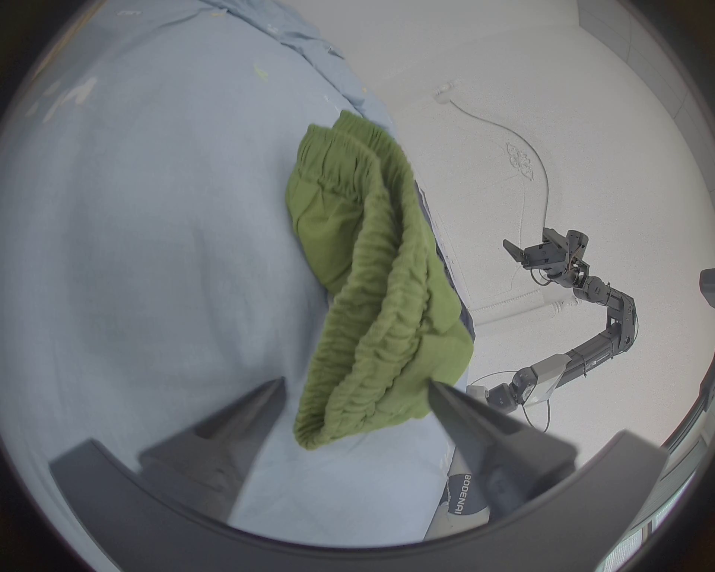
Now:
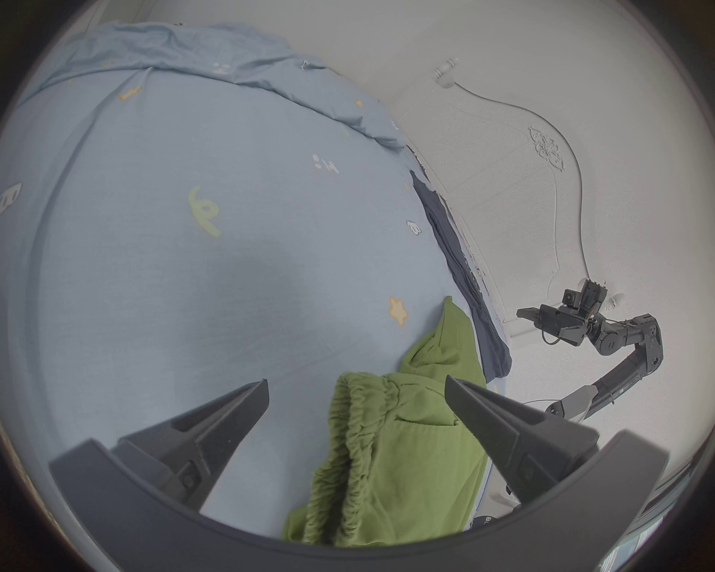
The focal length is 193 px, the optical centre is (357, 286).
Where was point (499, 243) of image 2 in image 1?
[467, 236]
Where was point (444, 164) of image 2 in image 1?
[427, 165]
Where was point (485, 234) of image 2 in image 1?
[456, 227]
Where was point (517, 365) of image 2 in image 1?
[479, 353]
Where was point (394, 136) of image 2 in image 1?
[388, 125]
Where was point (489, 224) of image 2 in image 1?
[460, 218]
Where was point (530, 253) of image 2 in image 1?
[496, 247]
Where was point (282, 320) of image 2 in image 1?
[290, 124]
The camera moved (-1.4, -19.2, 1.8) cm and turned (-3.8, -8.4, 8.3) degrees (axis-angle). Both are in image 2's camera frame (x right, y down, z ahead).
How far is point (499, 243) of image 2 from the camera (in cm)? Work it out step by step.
In image 1: (467, 236)
Lens distortion: too large to triangulate
Estimated depth ≈ 72.0 cm
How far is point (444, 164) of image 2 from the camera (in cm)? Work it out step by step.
In image 1: (427, 165)
Lens distortion: too large to triangulate
Estimated depth ≈ 80.1 cm
